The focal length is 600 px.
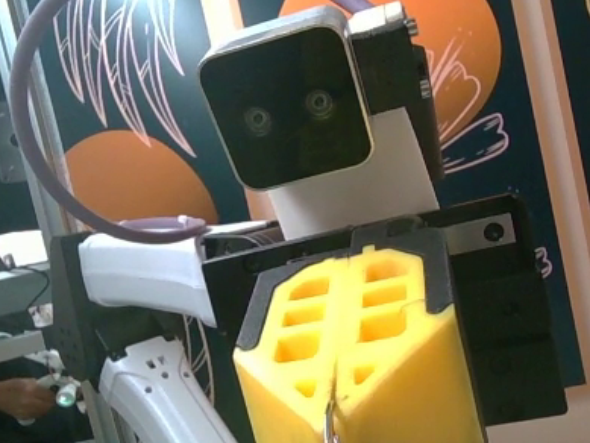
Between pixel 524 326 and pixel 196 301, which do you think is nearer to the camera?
pixel 524 326

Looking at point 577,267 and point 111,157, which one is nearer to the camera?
point 577,267

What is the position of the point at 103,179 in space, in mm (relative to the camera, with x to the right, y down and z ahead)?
(-233, -50, 751)

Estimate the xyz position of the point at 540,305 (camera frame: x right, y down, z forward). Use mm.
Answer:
(73, 25, 173)

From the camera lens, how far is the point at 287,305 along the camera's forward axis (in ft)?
0.485

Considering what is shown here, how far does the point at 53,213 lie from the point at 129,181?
95mm

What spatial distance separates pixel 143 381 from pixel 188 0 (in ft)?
1.534

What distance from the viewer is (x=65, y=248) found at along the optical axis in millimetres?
465

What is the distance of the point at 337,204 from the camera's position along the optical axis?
198 mm

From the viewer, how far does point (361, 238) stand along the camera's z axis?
0.572 ft

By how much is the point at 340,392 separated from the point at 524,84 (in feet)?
2.145

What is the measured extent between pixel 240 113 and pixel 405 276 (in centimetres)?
7.0

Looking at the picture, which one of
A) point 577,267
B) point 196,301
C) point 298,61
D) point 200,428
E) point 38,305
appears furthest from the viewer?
point 38,305

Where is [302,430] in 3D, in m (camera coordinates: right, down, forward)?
(0.001, 0.039, 0.109)

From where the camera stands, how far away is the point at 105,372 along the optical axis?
473mm

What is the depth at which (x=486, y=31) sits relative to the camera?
686mm

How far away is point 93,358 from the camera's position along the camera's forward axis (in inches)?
18.55

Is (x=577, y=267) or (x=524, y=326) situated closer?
(x=524, y=326)

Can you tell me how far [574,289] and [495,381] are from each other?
577 mm

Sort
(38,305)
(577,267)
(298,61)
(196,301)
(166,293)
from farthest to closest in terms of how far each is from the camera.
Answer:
(38,305)
(577,267)
(166,293)
(196,301)
(298,61)

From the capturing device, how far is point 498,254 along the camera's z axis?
0.179m

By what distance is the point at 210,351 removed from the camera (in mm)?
713

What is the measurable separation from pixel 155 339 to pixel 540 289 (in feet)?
1.247
